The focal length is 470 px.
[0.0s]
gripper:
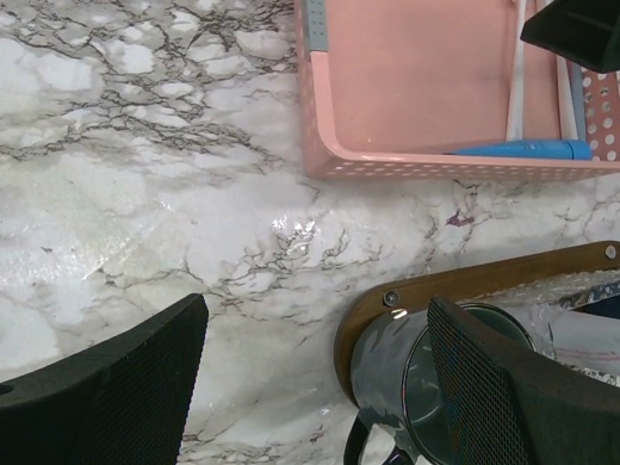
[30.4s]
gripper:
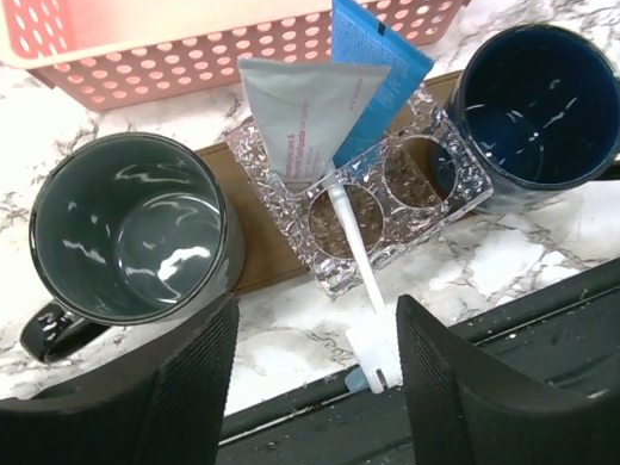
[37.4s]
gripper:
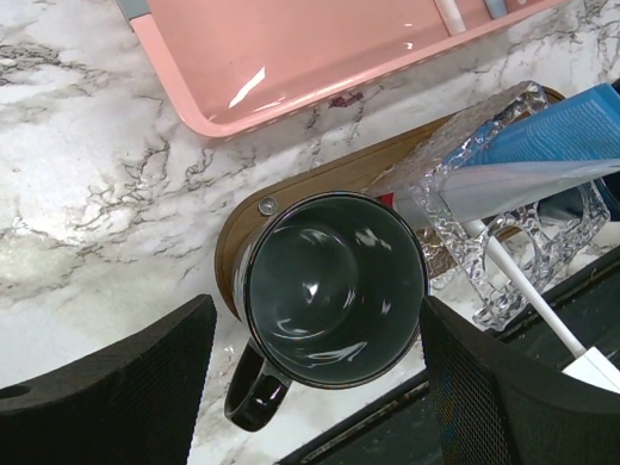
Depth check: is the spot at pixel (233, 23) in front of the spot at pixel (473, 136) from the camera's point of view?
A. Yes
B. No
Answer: B.
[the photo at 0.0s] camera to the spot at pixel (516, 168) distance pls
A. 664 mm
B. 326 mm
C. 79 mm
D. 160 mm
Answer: B.
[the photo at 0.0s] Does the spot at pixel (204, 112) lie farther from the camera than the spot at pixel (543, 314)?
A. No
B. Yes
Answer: B.
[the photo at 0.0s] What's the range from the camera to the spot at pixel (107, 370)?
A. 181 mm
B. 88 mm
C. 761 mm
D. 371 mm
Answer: B.
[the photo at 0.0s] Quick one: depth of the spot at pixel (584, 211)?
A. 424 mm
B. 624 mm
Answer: A.
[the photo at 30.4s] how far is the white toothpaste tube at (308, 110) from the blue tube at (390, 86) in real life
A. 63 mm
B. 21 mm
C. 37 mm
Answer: C.
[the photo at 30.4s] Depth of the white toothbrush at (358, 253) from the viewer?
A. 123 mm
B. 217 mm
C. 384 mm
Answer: B.
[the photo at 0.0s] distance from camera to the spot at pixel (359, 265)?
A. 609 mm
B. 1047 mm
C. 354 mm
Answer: C.
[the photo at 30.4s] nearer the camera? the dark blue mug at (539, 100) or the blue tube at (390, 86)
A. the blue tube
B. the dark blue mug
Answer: A.
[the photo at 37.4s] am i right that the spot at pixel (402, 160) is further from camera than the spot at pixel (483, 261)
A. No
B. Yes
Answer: B.
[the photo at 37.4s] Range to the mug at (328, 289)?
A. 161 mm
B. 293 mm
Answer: B.
